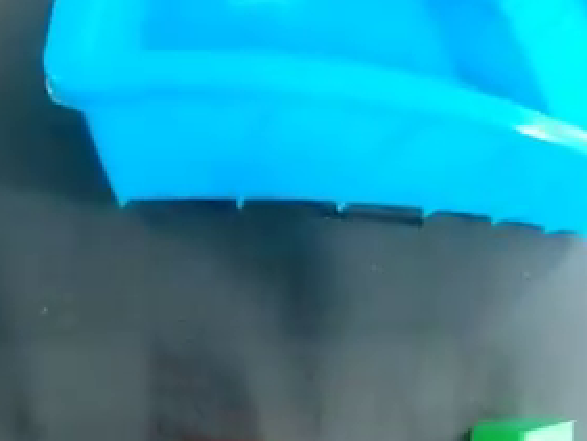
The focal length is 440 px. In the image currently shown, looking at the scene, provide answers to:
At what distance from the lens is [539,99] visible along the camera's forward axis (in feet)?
0.681

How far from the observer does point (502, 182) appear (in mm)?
132

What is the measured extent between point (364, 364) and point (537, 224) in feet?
0.339

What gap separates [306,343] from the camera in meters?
0.133

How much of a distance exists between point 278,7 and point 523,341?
0.167 m

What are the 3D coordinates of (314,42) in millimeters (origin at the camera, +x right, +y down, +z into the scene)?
(12, -74, 174)

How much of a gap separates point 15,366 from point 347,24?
0.615 feet

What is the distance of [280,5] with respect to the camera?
17.8cm

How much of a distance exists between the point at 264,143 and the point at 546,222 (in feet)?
0.430

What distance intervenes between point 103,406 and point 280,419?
0.177ft

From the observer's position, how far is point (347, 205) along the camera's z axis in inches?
5.97

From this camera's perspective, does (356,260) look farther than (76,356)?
Yes

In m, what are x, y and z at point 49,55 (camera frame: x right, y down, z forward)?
(-0.043, -0.034, 0.070)

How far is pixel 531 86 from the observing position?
209 mm

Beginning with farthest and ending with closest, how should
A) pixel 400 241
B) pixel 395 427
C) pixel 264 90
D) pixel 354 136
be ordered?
pixel 400 241 → pixel 395 427 → pixel 354 136 → pixel 264 90

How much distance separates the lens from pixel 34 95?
0.475 feet

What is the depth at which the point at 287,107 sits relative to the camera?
0.091m

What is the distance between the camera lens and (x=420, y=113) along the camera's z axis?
0.296 ft

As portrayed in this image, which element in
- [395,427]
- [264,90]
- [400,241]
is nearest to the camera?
[264,90]

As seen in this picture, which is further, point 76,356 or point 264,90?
point 76,356

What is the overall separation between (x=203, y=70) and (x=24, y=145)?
0.325ft

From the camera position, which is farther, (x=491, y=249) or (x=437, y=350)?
(x=491, y=249)

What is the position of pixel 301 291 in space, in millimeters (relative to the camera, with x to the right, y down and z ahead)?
(3, 22, 139)
